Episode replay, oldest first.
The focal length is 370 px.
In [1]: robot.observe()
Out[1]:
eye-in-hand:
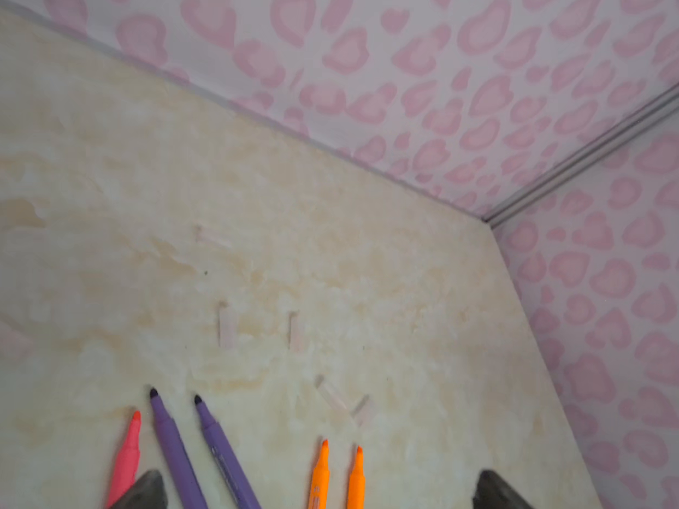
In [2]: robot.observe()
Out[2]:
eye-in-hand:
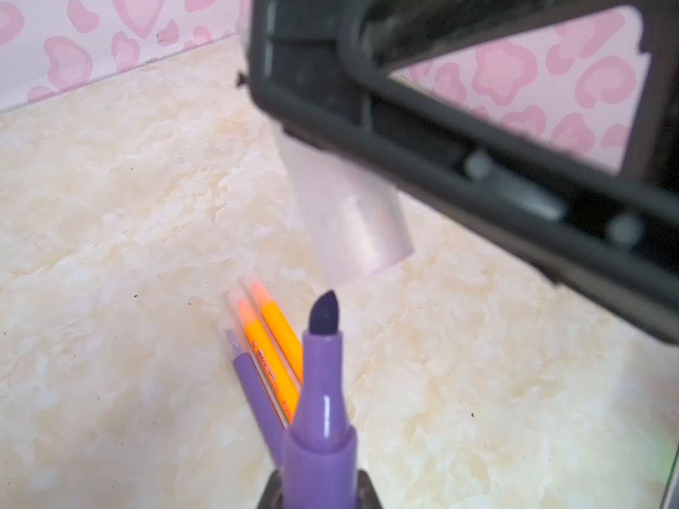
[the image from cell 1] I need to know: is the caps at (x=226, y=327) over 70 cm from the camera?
Nope.

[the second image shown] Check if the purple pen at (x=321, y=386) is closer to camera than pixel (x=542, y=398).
Yep.

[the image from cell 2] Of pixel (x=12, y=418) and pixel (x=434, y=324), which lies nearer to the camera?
Pixel (x=12, y=418).

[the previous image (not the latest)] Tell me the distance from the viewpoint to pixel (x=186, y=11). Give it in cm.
Approximately 44 cm.

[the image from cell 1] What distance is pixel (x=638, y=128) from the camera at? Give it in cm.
Approximately 74 cm.

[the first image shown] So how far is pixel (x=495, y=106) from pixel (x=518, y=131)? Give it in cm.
Approximately 9 cm.

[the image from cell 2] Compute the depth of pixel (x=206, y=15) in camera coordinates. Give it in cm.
Approximately 59 cm.

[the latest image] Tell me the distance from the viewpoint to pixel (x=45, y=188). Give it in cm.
Approximately 36 cm.

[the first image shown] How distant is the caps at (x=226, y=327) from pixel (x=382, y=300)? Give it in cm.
Approximately 24 cm.

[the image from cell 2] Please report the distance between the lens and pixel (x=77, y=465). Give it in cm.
Approximately 23 cm.

